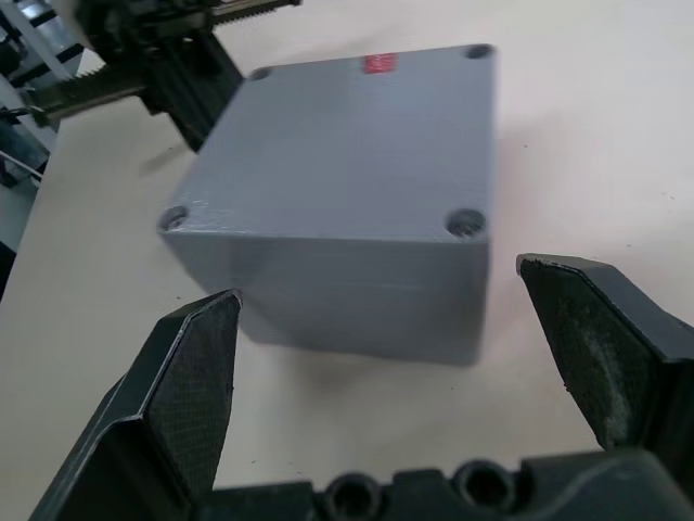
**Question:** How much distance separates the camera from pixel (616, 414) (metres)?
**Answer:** 0.069 metres

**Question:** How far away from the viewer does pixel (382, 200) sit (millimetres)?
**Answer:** 96 millimetres

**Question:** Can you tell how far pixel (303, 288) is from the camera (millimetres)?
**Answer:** 111 millimetres

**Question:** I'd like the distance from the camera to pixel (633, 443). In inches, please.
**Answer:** 2.6 inches

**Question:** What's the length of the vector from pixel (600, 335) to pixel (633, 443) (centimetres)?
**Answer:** 1.7 centimetres

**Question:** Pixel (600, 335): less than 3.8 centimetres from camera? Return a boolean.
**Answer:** false

